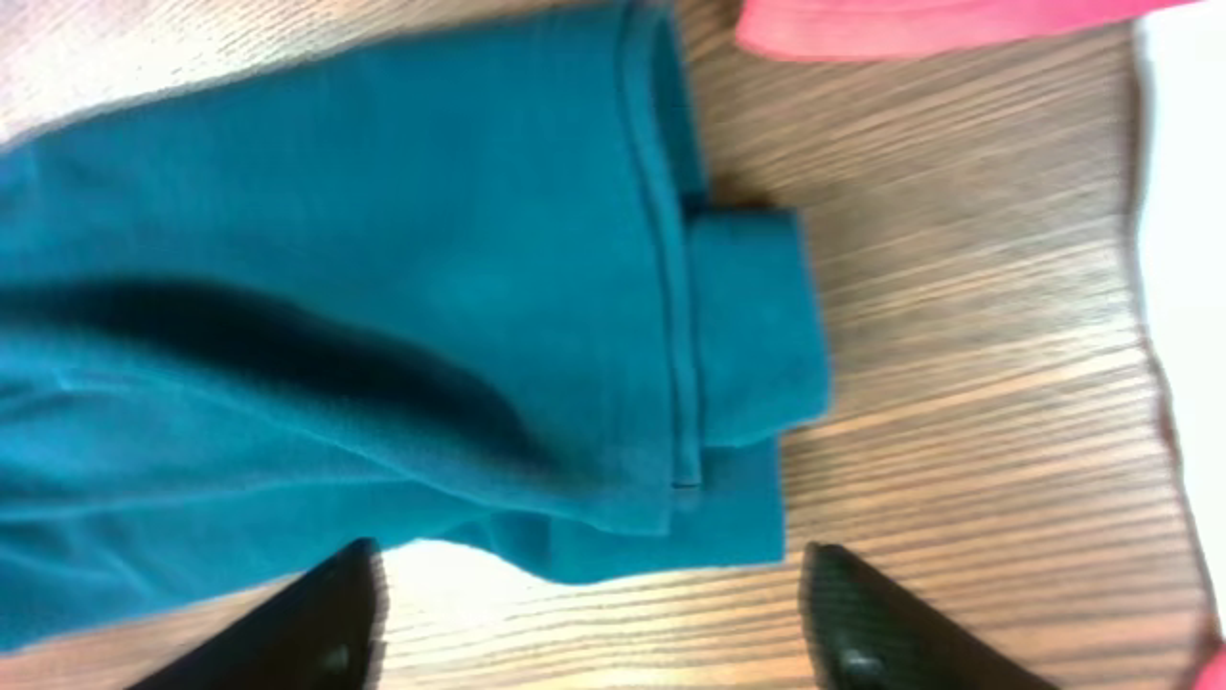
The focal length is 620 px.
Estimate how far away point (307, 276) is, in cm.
20.1
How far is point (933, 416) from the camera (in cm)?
19.6
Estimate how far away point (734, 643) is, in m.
0.260
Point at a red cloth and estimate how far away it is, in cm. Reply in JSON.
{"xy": [794, 29], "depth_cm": 14.6}
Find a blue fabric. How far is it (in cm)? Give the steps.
Position in the image: (397, 319)
Edge pixels: (360, 48), (417, 538)
Span in the image = √((417 - 360)² + (538 - 48)²) = 493 px
Physical span ≈ 17.0 cm
Depth = focal length × physical span / span in the image = 620 × 17.0 / 493 = 21.4 cm
